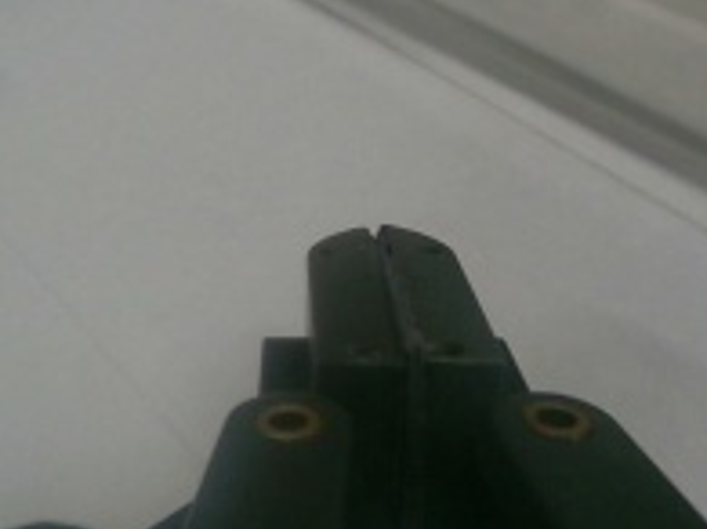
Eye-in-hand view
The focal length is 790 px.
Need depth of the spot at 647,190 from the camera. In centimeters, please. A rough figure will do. approx. 15 cm
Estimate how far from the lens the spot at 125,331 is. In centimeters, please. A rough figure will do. approx. 15 cm
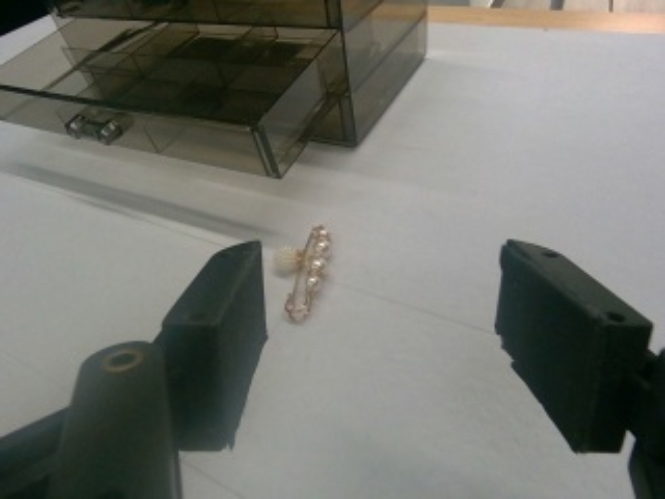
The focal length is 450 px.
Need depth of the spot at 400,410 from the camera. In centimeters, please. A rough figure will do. approx. 16 cm
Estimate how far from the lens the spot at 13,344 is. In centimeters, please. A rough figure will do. approx. 21 cm
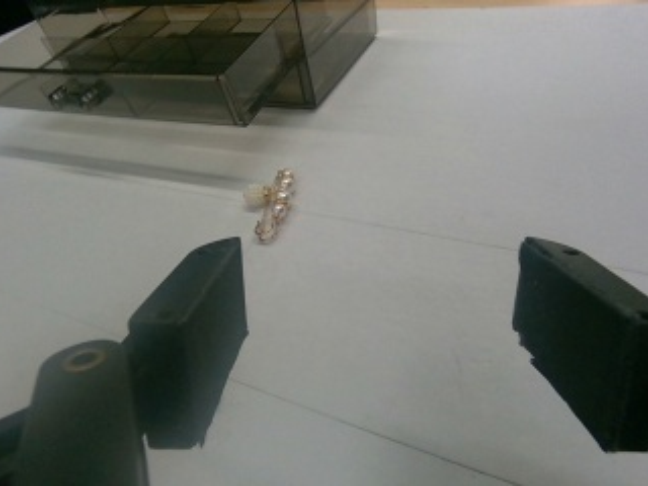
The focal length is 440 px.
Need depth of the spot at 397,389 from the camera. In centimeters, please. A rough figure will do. approx. 15 cm
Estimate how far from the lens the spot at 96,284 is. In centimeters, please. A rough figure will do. approx. 22 cm
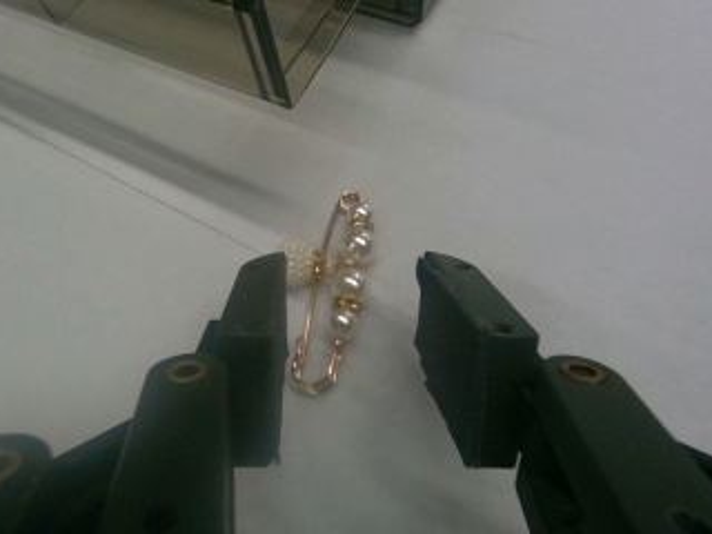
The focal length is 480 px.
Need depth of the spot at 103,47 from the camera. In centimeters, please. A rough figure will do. approx. 17 cm
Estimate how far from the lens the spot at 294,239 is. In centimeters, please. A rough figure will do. approx. 13 cm
